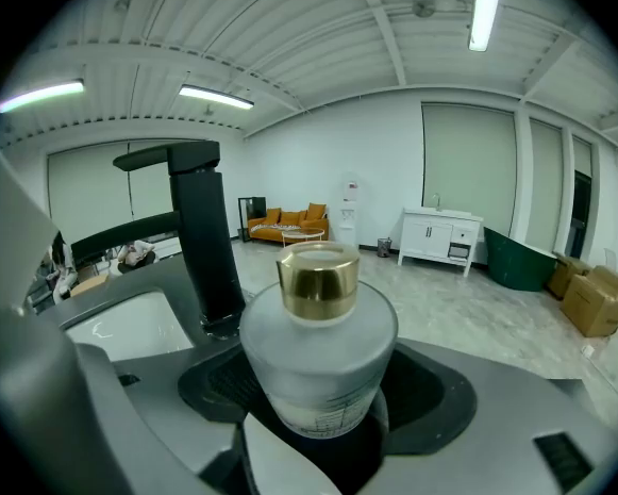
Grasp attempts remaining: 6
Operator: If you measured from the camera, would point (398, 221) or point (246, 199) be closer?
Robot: point (398, 221)
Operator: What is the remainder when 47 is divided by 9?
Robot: The remainder is 2.
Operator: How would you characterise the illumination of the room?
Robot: The room is lit by long, bright tube lights mounted on the ceiling.
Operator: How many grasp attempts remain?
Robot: There are 6 grasp attempts remaining.
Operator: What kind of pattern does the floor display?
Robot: The floor has a mottled, marble-like pattern in pale grey tones.
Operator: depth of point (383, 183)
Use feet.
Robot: 8.1
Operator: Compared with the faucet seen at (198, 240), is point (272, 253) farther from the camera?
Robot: Yep.
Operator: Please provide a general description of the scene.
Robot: The photo shows a wide-angle view of a spacious room with white walls, seen from behind a dark gripper. A frosted bottle with a shiny gold cap stands in the foreground. Farther back are an orange sofa, a white cabinet, a dark green tub and some cardboard boxes.
